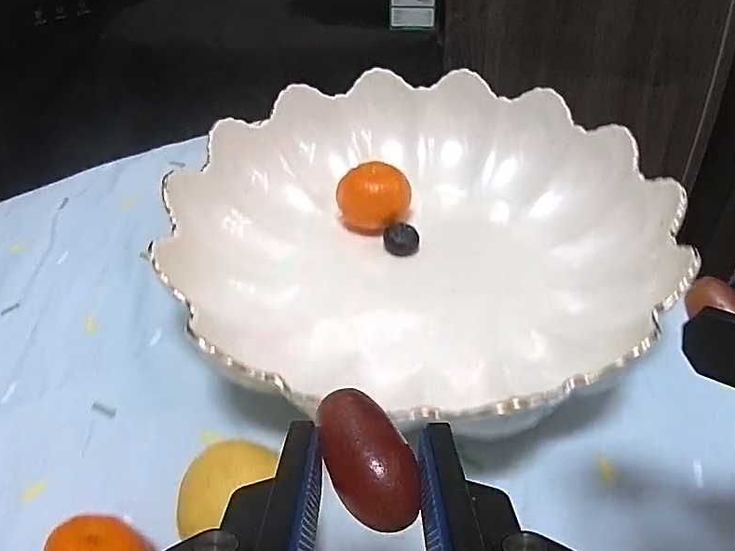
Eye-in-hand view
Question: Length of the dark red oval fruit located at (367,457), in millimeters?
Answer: Around 33 mm long.

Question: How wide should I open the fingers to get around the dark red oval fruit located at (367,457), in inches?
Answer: 0.7 in wide.

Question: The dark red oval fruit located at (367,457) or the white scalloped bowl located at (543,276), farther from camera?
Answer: The white scalloped bowl lies farther out.

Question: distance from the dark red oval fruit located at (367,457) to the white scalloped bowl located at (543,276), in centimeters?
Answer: I get 24.2 cm.

